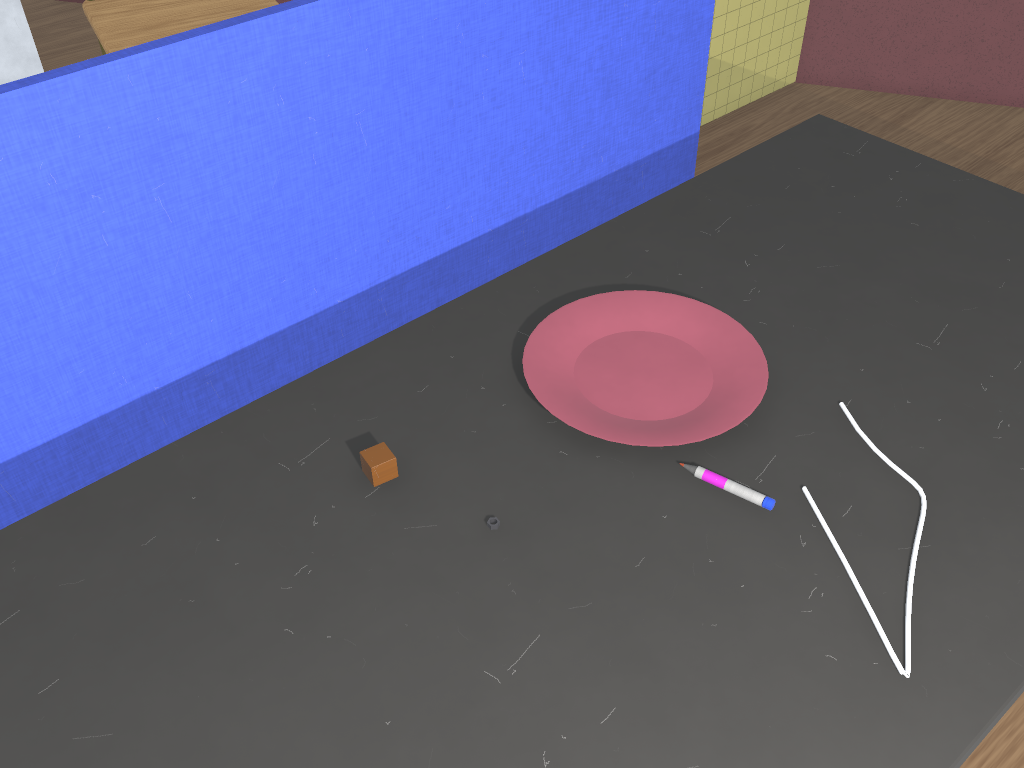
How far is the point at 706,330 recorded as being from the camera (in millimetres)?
1039

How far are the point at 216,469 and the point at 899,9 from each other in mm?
2750

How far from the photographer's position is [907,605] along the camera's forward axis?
0.78m

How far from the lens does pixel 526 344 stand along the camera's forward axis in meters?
1.01

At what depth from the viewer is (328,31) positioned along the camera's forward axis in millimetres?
1087

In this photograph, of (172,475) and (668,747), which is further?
(172,475)

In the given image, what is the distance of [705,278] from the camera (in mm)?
1130

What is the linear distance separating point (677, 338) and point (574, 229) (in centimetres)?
54.9

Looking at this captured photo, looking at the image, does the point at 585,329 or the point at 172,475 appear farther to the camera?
the point at 585,329

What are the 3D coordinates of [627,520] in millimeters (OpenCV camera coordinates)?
(100, 118, 858)

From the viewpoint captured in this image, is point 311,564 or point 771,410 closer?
point 311,564

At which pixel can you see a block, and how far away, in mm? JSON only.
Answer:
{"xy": [379, 464], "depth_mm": 879}

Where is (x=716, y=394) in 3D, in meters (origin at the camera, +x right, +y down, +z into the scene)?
(0.199, 0.010, 0.970)

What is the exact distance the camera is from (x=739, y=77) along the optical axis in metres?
2.96

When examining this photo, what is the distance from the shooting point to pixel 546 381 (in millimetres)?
977

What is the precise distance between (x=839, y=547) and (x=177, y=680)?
1.758ft

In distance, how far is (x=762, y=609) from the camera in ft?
2.58

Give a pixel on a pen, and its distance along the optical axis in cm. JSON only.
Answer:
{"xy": [731, 486], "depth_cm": 87.4}

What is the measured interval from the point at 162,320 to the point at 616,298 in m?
0.51
